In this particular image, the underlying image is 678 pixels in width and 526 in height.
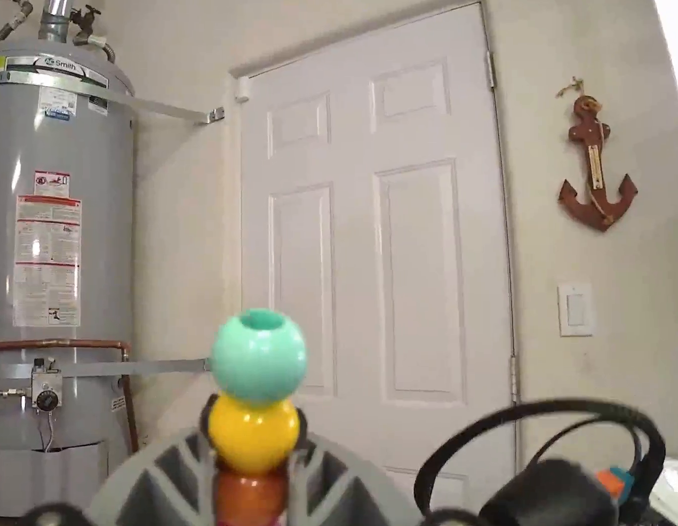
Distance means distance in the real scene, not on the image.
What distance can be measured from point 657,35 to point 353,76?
2.588ft

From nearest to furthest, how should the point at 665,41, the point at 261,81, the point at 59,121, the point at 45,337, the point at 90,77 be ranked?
1. the point at 665,41
2. the point at 45,337
3. the point at 59,121
4. the point at 90,77
5. the point at 261,81

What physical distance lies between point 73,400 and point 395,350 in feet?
2.965

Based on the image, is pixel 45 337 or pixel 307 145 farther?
pixel 307 145

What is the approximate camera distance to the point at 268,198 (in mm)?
1551

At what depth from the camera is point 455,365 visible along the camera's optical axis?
1.239m

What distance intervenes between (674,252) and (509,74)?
1.860ft

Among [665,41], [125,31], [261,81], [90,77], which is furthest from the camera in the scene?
[125,31]

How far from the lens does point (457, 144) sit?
1.314 metres

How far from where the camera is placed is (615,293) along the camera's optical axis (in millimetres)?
1087

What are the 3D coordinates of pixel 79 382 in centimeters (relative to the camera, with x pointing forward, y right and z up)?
(124.8, -72.0, -33.2)

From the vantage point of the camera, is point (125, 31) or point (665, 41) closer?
point (665, 41)

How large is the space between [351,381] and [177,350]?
63.1cm

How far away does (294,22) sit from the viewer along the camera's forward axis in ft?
5.174

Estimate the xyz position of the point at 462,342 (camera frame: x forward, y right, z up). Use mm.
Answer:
(1238, 313, -193)

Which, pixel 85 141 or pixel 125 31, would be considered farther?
pixel 125 31

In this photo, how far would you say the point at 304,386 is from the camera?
1.402 m

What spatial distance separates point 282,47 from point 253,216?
560 mm

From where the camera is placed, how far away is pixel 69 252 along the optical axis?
130.6 centimetres

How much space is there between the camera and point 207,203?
1614 millimetres

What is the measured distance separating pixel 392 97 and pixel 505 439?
0.946 meters

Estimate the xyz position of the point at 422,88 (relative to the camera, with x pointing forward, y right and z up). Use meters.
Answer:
(1.378, 0.236, 0.480)

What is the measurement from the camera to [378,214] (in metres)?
1.385
